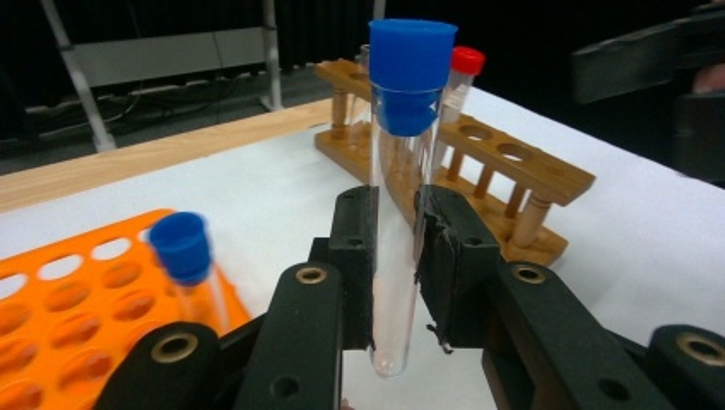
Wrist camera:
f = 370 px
Width of the blue cap at 176,234 please. In inches, please.
=> 0.5
Could you tell me how long the blue cap at 176,234 is in the real world? In inches, please.
=> 0.9
Camera-to-blue cap at 176,234 range? In inches, please.
=> 4.3
Checking: how far is the blue cap at 176,234 from the blue-capped test tube at 411,43? In inches, please.
=> 3.5
